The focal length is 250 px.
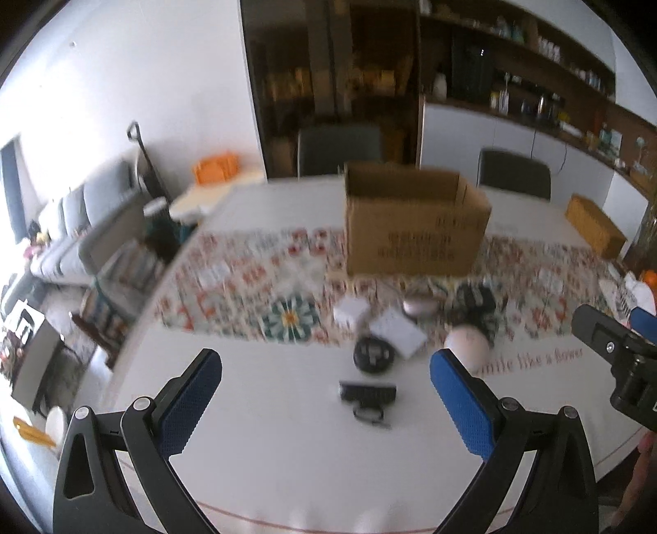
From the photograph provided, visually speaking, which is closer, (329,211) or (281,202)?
(329,211)

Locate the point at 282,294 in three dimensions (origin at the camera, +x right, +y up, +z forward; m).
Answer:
(-0.076, -0.026, 0.433)

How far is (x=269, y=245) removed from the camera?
1.766 ft

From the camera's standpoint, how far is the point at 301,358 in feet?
1.129

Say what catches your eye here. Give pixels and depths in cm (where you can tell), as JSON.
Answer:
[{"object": "white flat box", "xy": [398, 332], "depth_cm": 34.2}, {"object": "pinkish dome", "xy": [468, 344], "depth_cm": 29.6}, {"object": "wicker box", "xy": [595, 226]}, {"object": "round black disc", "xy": [373, 354], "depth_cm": 31.2}, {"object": "sofa", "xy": [74, 230]}, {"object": "white table", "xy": [287, 460], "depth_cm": 24.3}]

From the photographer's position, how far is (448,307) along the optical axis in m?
0.385

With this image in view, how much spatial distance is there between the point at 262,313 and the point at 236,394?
145mm

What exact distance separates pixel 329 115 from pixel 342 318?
119.1 cm

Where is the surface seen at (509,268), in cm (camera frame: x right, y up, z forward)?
(39.2, 2.3, 43.4)

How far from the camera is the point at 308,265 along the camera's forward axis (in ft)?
1.577

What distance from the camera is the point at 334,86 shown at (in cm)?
101.0

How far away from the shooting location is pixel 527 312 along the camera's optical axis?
353mm

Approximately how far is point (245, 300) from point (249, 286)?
35mm

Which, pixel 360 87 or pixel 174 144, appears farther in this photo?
pixel 174 144

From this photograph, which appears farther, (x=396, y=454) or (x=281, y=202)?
(x=281, y=202)

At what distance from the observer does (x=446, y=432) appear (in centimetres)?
24.7

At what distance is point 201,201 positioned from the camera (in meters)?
1.346

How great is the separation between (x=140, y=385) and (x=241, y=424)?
0.660 ft
